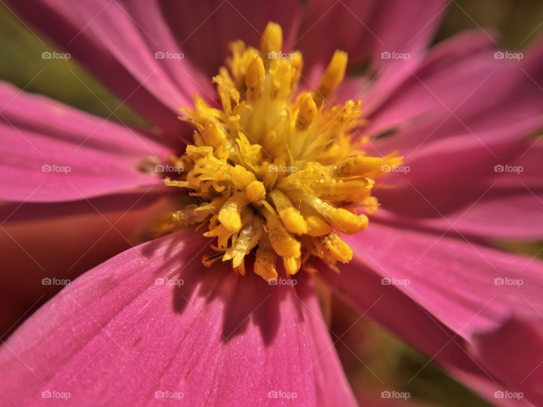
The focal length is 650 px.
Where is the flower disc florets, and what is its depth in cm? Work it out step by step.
Pixel: (275, 165)
Edges: (271, 22), (275, 278)
Apparent span = √((275 − 271)² + (278 − 22)²) = 256 px
Actual span ≈ 1.4 cm
Depth = focal length × actual span ÷ apparent span = 650 × 1.4 ÷ 256 = 3.6 cm
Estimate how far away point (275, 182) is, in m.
0.04
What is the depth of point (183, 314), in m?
0.03
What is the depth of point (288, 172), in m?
0.04
